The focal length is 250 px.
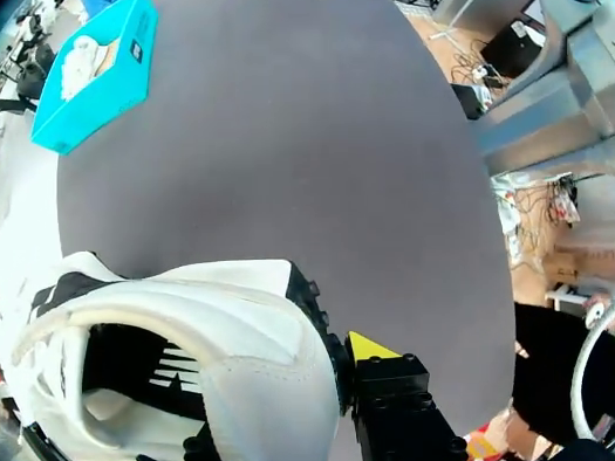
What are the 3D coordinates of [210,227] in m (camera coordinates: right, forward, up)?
(-0.159, 0.384, 0.006)

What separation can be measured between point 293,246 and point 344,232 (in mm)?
84

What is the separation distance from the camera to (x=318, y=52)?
409mm

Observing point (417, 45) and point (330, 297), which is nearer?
point (330, 297)

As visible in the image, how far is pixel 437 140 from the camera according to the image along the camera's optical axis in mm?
406

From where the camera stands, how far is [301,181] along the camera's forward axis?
39.3 centimetres

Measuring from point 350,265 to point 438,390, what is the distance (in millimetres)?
339

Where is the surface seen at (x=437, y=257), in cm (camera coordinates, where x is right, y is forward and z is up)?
(22.9, 39.4, -4.8)

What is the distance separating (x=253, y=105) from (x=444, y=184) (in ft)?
1.231

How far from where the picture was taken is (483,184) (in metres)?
0.405

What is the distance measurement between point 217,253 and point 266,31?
18.83 inches

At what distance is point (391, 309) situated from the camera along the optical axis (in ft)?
1.268

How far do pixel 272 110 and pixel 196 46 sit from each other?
0.932ft

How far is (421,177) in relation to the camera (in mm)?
401

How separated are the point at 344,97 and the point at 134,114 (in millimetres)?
439

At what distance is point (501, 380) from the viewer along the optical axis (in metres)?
0.385

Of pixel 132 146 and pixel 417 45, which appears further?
pixel 417 45

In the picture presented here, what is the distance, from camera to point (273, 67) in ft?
1.323

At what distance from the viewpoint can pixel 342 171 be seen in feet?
1.299

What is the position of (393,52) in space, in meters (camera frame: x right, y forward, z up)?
(0.177, 0.415, 0.395)
